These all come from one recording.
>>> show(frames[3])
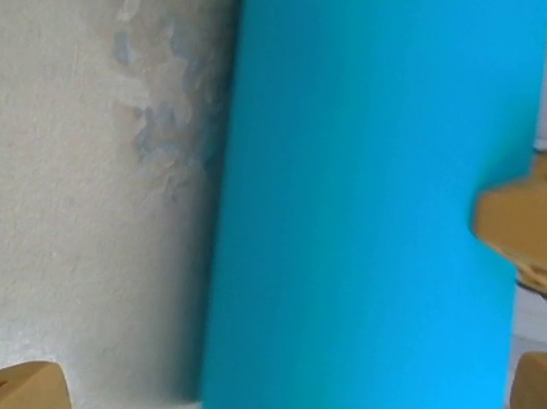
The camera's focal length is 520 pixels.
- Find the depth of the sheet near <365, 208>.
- In this image, the depth of the sheet near <365, 208> is roughly 16.6 cm.
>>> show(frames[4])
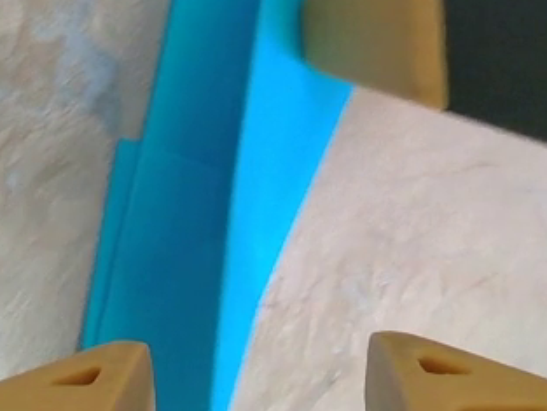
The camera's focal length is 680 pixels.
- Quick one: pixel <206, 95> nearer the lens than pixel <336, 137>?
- yes
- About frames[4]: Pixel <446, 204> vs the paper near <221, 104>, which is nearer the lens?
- Weighing pixel <446, 204> against the paper near <221, 104> for camera distance, the nearer is the paper near <221, 104>.
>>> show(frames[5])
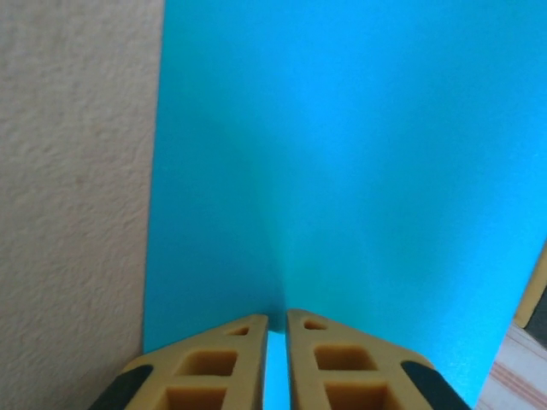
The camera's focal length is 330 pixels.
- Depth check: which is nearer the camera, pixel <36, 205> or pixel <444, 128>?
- Between pixel <36, 205> and pixel <444, 128>, the lens is nearest to pixel <36, 205>.
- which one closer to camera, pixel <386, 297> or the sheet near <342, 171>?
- Comparing pixel <386, 297> with the sheet near <342, 171>, the nearer to the camera is the sheet near <342, 171>.
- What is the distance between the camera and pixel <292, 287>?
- In camera coordinates, pixel <292, 287> has a depth of 8.6 cm.
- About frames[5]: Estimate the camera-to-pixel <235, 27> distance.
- Along the camera's viewing axis, pixel <235, 27> is 5.2 cm out.
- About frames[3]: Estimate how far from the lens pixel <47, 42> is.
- Pixel <47, 42> has a depth from the camera of 14.4 cm.
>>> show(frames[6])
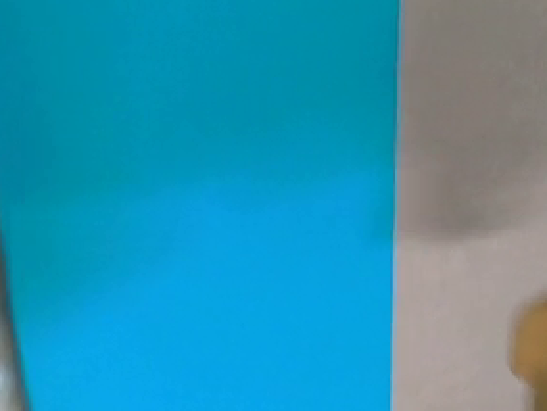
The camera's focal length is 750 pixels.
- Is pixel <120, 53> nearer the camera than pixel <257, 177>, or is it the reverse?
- The nearer to the camera, of pixel <120, 53> and pixel <257, 177>, is pixel <120, 53>.
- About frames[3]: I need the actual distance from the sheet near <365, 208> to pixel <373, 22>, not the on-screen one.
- The distance of the sheet near <365, 208> from pixel <373, 22> is about 6.0 cm.
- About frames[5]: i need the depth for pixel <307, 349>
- Looking through the camera, pixel <307, 349> is about 6.8 cm away.
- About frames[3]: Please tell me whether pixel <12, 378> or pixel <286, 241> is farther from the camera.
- Ranking pixel <12, 378> and pixel <286, 241> by depth, the farther comes out as pixel <286, 241>.
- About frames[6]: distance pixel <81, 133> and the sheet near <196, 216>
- The vector from pixel <81, 133> to the sheet near <196, 216> has a length of 2.8 cm.
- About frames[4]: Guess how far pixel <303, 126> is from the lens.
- Relative to the camera, pixel <303, 126> sits at a depth of 15.7 cm.
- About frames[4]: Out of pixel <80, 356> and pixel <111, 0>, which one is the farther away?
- Depth comparison of pixel <80, 356> and pixel <111, 0>: the farther is pixel <111, 0>.
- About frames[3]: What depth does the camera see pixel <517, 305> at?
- Pixel <517, 305> appears at a camera distance of 72.0 cm.
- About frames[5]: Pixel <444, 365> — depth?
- Along the camera's viewing axis, pixel <444, 365> is 11.6 cm out.
